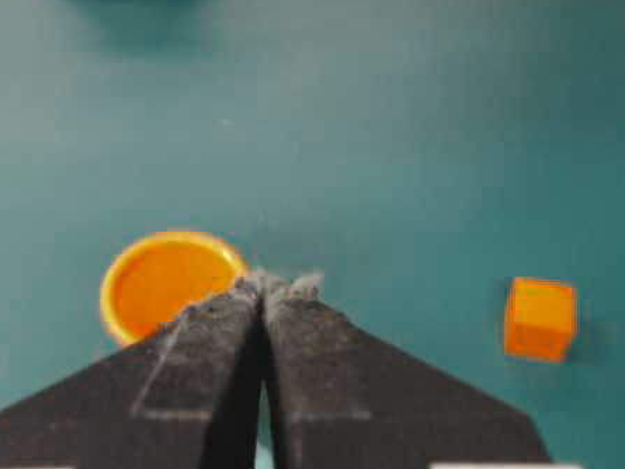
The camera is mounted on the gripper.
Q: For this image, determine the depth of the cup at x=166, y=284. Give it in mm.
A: About 383mm.
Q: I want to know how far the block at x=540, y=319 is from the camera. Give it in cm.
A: About 40.9cm.
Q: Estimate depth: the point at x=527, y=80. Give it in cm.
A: About 54.0cm.
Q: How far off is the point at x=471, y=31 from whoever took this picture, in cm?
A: About 56.3cm.
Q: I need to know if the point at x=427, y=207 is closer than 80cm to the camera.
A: Yes.
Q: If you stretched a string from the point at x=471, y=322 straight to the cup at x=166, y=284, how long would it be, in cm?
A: About 14.8cm.
